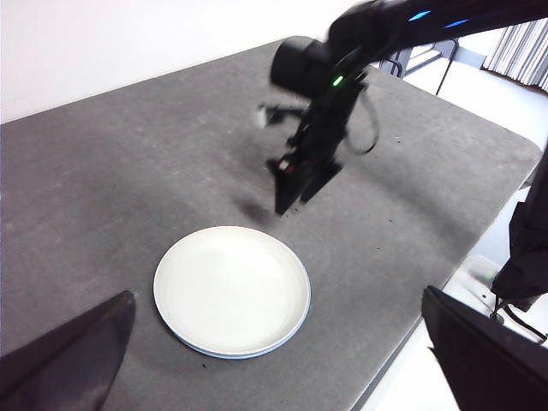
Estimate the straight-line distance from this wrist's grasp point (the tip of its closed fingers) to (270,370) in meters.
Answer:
0.387

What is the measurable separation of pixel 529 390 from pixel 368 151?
78.5cm

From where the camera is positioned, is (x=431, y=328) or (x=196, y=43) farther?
(x=196, y=43)

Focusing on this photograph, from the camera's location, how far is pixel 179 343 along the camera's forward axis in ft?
1.580

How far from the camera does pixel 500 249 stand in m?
0.670

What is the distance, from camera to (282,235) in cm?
62.8

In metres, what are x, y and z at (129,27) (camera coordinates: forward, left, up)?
(0.834, 0.322, 0.381)

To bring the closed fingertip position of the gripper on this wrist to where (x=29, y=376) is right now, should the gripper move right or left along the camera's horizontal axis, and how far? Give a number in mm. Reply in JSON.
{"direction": "left", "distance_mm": 51}

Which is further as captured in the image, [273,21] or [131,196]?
[273,21]

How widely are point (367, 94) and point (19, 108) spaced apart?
0.785 m

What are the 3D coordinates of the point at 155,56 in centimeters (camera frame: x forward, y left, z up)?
(92.1, 29.5, 35.2)

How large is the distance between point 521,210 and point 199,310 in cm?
44.4

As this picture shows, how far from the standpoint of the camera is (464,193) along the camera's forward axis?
766 mm

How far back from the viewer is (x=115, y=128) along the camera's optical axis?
782 mm

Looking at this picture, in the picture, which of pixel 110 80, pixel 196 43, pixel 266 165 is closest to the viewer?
pixel 266 165

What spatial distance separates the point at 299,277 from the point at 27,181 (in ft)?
1.563

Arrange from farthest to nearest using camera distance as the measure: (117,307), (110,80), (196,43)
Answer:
(196,43) > (110,80) > (117,307)

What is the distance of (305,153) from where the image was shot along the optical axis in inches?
20.56

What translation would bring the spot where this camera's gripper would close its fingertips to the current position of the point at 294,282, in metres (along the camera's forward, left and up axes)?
(0.432, -0.020, -0.079)

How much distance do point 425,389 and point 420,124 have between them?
25.26 inches

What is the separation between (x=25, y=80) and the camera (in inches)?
29.11

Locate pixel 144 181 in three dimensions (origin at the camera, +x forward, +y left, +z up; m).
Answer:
(0.682, 0.238, 0.042)

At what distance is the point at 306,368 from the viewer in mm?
479

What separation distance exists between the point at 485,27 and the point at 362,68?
0.428 feet

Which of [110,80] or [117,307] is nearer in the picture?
[117,307]

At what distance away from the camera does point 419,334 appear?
533 millimetres

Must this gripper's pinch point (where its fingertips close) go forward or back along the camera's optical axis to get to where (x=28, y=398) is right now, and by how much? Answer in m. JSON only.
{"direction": "back", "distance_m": 0.045}
